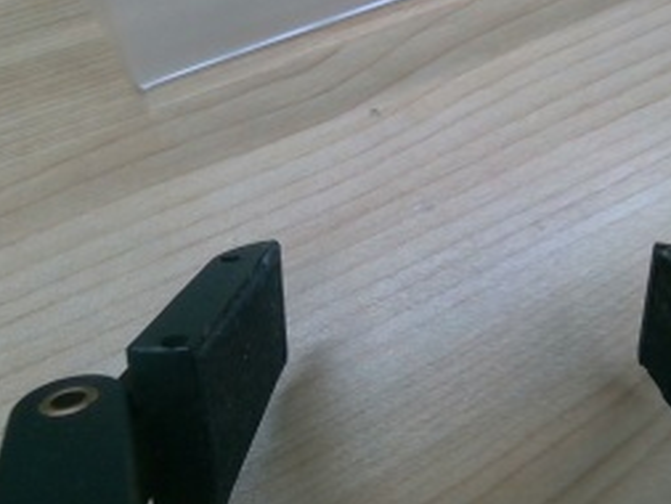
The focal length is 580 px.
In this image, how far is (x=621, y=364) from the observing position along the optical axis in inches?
5.72

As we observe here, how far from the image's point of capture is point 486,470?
13.5cm

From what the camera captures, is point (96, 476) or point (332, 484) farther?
point (332, 484)

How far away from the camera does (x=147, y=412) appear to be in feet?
0.26

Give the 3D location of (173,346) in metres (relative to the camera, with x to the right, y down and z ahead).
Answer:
(-0.021, 0.012, 0.079)

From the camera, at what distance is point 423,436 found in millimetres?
140

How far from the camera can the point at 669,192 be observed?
167mm

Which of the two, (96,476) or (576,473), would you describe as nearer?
(96,476)

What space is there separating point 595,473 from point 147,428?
4.22 inches

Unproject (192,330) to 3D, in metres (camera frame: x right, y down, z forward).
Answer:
(-0.019, 0.011, 0.081)

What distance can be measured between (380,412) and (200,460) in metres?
0.07

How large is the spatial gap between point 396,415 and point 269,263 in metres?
0.06

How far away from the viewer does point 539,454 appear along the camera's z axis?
5.37 inches

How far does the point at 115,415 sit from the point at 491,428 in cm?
9.7

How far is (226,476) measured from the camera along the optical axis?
8.6 cm

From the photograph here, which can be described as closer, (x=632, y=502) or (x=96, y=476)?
(x=96, y=476)

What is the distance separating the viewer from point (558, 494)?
132 mm

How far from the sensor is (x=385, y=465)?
13.7 cm

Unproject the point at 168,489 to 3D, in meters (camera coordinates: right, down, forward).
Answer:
(-0.023, 0.033, 0.084)

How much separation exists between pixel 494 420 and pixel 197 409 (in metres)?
0.09
